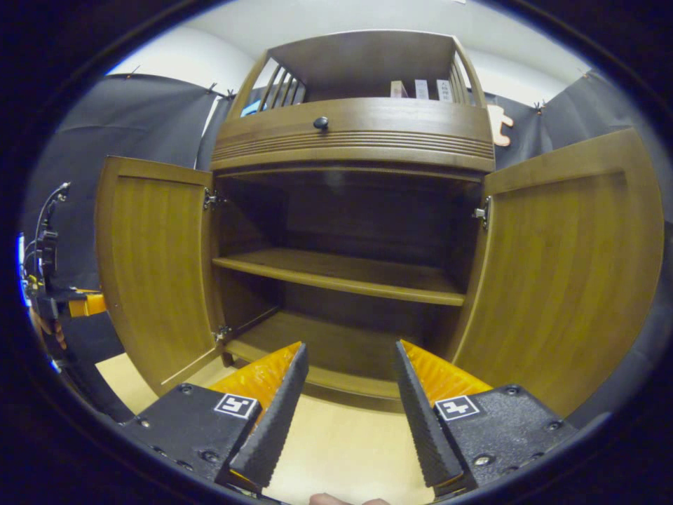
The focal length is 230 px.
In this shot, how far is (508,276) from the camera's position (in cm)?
20.3

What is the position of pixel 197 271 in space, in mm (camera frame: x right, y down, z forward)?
(-321, 48, 441)

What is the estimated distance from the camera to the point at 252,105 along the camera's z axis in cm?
91.9

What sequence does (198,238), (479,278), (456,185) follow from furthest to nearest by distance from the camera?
(198,238), (456,185), (479,278)

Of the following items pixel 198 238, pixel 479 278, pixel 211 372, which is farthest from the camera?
pixel 211 372

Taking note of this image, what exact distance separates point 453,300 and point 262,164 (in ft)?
1.42

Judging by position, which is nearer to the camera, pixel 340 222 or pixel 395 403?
pixel 395 403

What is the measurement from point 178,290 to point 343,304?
0.51 m

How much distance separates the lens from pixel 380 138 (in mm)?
309

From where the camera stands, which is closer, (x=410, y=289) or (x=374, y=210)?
(x=410, y=289)

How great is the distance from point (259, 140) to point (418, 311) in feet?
2.25

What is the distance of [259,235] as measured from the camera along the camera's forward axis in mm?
636

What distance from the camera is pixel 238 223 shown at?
0.54m

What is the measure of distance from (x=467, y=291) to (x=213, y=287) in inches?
21.41

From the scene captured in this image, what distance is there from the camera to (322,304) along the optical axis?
2.448 ft

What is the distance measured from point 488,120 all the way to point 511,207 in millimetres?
209

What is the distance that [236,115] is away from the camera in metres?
0.42

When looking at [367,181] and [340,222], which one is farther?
[340,222]

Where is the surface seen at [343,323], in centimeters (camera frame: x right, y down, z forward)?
(2.3, 27.8, 73.2)

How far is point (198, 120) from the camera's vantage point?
0.91 meters

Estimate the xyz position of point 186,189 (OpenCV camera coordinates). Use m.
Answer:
(-0.317, -0.150, 0.375)

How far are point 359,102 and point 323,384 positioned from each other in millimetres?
666

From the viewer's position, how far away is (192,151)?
0.96m
